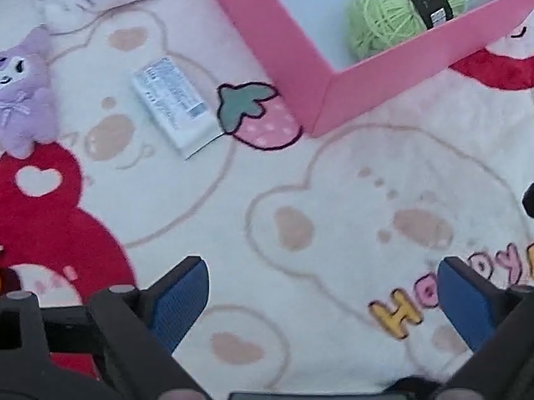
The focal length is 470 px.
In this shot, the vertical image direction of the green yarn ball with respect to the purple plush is up.
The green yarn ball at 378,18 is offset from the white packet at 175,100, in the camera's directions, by 169mm to the right, 69mm up and 2mm forward.
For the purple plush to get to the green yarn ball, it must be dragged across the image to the right.
